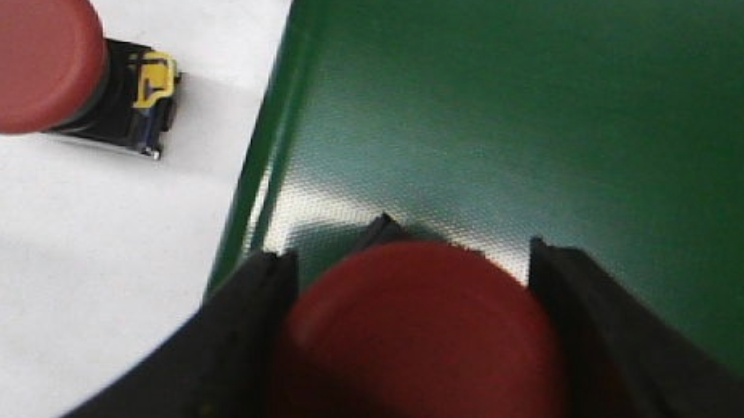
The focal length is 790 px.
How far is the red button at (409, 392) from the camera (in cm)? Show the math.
Actual size: about 3.8 cm
Edges: (269, 392), (564, 392)
Apparent size = 564 - 269 = 295 px
Depth = focal length * actual size / apparent size = 790 * 3.8 / 295 = 10.2 cm
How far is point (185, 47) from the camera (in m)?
0.253
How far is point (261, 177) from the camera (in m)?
0.181
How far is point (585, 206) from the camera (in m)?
0.180
